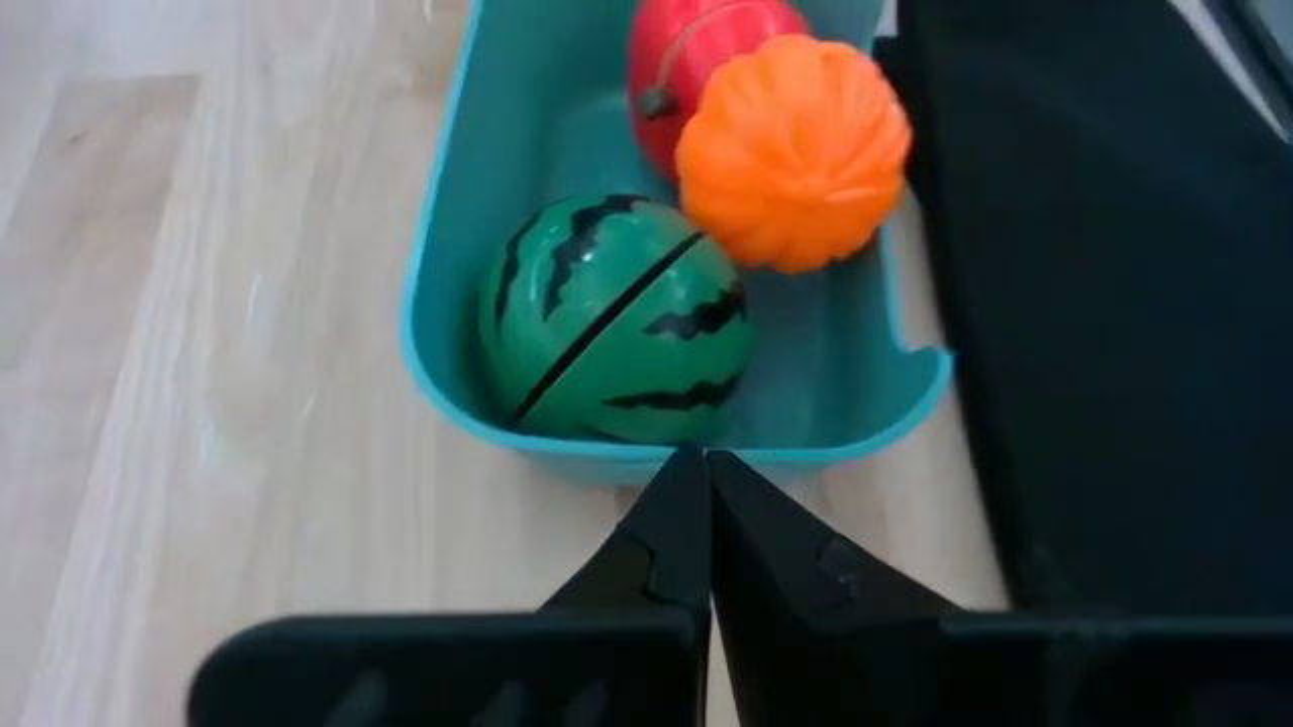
<question>What is the camera-relative position of the green striped melon, in centimeters, with the axes x right, y down, z forward?</question>
<answer>(-0.7, -0.6, 12.8)</answer>
<question>What is the position of the orange ball in centimeters, measured from the camera along the axes x right, y down, z forward?</question>
<answer>(3.0, -4.9, 13.6)</answer>
